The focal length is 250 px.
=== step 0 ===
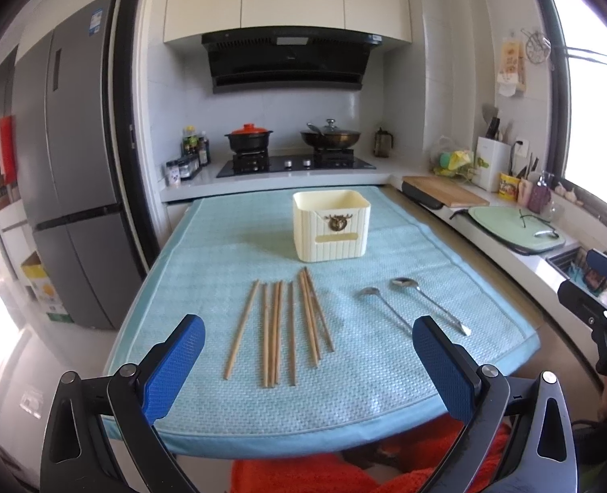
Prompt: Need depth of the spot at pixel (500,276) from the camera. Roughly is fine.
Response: approximately 48 cm

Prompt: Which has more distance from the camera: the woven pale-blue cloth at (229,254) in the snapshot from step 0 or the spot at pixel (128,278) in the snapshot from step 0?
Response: the spot at pixel (128,278) in the snapshot from step 0

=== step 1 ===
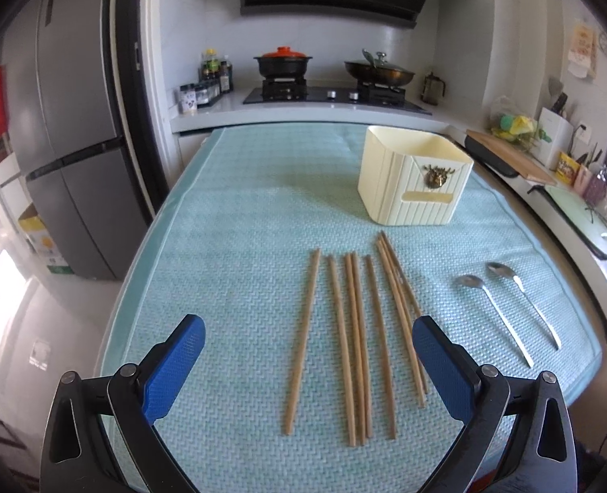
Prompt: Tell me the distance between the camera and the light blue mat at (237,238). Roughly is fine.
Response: approximately 35 cm

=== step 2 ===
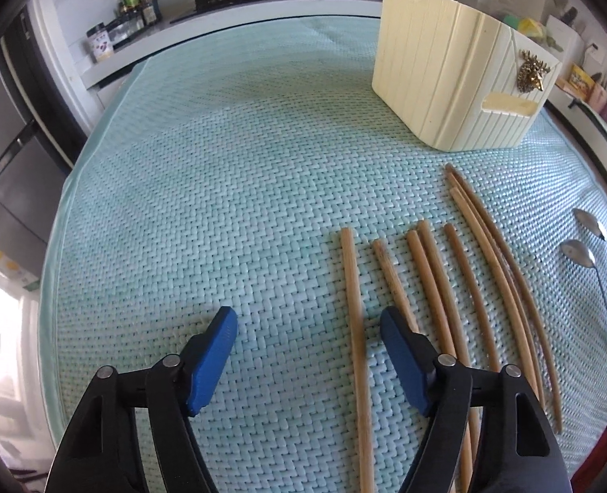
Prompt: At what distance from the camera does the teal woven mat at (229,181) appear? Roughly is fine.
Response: approximately 16 cm

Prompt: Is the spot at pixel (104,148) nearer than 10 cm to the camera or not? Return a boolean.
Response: false

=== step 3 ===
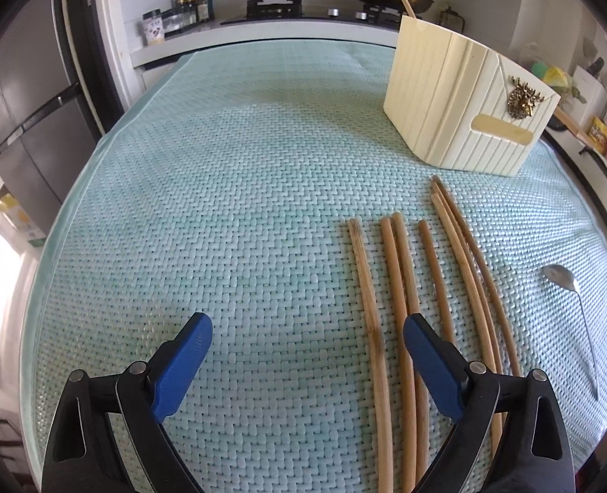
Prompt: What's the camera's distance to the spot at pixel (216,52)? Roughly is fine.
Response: approximately 42 cm

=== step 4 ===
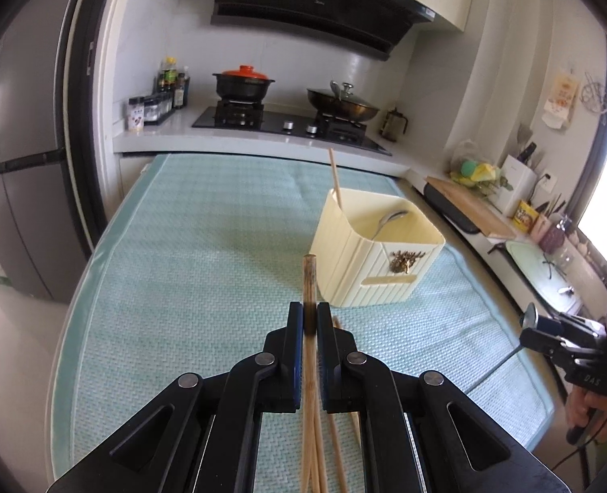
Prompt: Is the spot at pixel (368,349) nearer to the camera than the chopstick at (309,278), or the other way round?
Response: the chopstick at (309,278)

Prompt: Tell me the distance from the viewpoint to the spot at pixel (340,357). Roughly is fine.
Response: approximately 8 cm

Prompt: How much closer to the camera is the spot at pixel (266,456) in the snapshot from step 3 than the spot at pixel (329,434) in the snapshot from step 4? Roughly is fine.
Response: 12 cm

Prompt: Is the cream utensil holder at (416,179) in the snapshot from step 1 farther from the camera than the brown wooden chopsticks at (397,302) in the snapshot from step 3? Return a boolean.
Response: true

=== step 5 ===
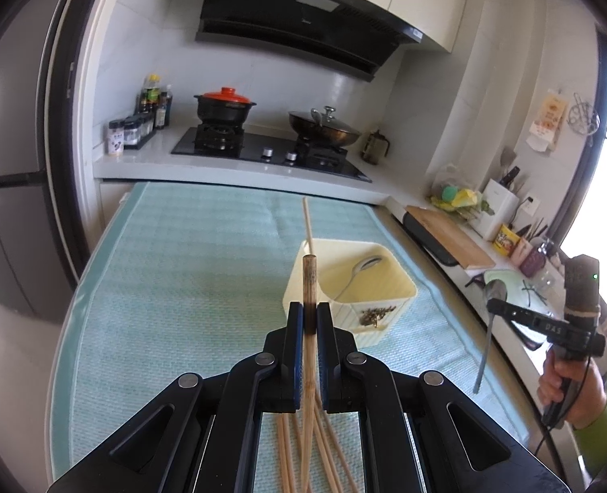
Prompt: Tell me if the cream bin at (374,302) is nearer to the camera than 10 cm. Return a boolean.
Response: false

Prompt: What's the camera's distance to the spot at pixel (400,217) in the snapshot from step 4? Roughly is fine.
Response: approximately 39 cm

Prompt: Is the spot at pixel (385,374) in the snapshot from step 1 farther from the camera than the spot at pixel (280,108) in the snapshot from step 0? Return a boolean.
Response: false

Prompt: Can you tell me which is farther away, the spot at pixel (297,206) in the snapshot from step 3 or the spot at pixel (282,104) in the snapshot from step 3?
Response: the spot at pixel (282,104) in the snapshot from step 3

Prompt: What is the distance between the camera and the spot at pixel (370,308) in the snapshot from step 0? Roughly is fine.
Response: approximately 43 cm

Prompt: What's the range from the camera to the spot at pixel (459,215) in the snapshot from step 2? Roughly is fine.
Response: approximately 14 cm

